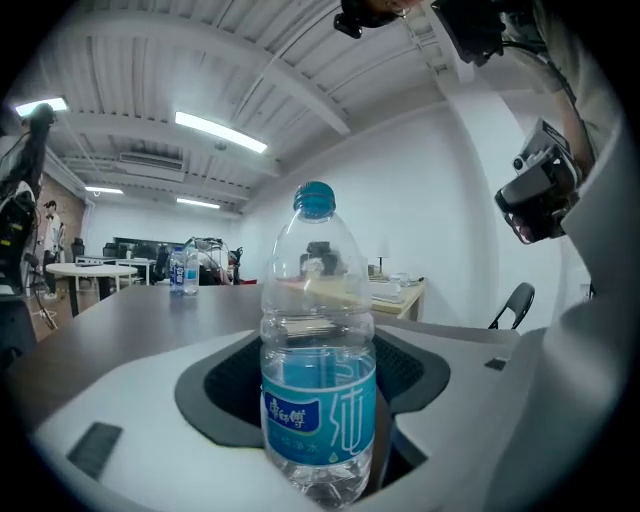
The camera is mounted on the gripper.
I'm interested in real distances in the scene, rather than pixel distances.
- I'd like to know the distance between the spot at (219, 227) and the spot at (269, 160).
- approx. 305.2cm
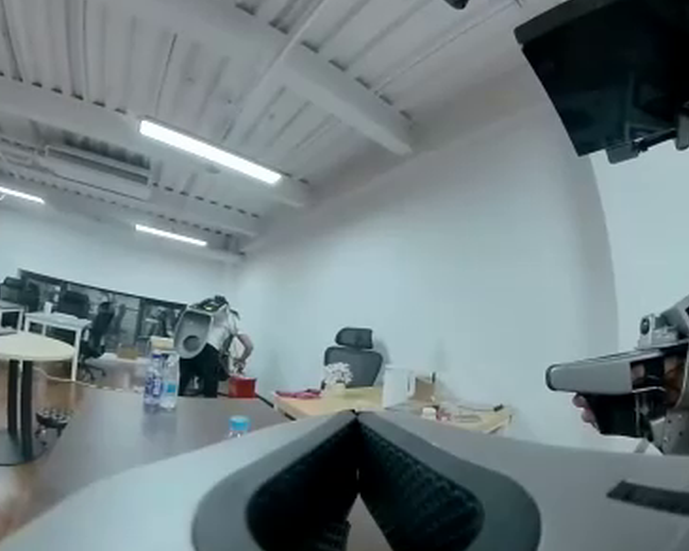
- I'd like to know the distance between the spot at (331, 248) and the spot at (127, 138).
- approx. 247.5cm
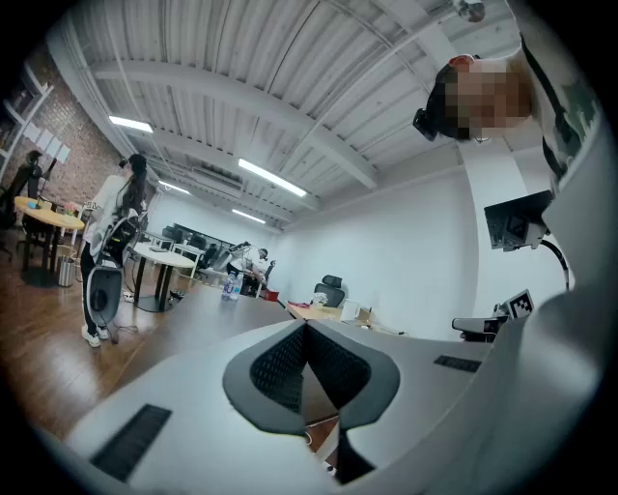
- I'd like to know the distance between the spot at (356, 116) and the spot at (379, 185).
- approx. 111.6cm
